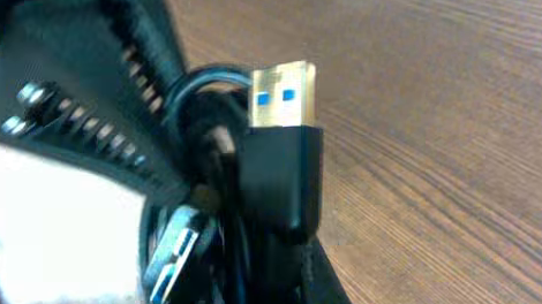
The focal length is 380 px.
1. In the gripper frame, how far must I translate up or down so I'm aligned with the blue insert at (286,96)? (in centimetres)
up 3.8 centimeters
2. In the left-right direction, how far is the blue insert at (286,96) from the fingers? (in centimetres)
right 0.6 centimeters
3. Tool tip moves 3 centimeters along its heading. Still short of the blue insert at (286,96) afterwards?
nope
